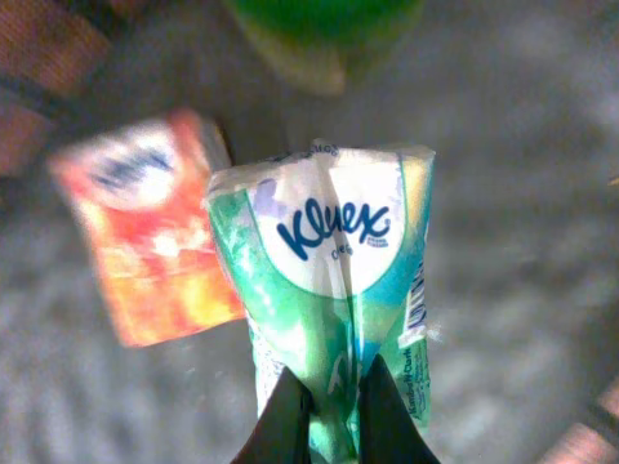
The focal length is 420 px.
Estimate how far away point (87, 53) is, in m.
0.14
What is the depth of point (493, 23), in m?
0.16
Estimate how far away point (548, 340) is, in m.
0.17
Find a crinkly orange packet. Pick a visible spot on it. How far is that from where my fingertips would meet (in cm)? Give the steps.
Where the fingertips would meet: at (336, 381), depth ≈ 9.5 cm
Crinkly orange packet: at (130, 174), depth ≈ 14.2 cm
Ahead = object depth − fingertip depth = 14.2 − 9.5 = 4.7 cm
Right of the fingertips ≈ -7.0 cm
Down from the fingertips ≈ -5.4 cm
Total distance = √(ahead² + right² + down²) = √(4.7² + (-7.0)² + (-5.4)²) = 10.0 cm
